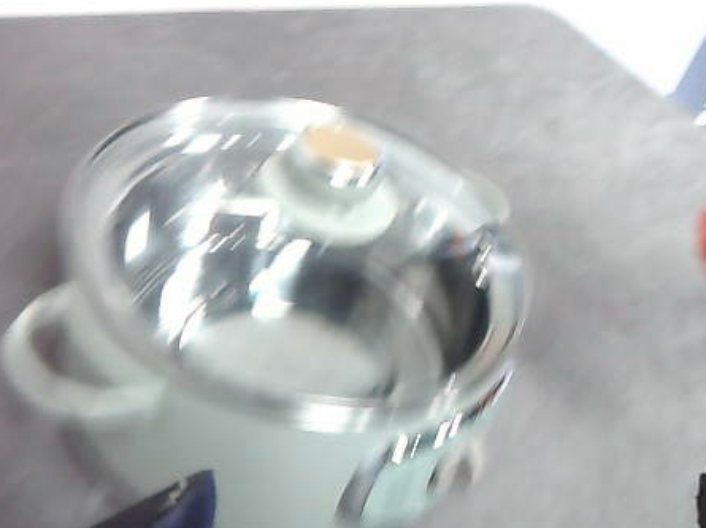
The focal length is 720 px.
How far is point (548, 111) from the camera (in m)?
0.91
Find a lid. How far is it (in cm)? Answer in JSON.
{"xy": [287, 257], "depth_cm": 47.8}
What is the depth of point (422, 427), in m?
0.34
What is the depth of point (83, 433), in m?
0.38
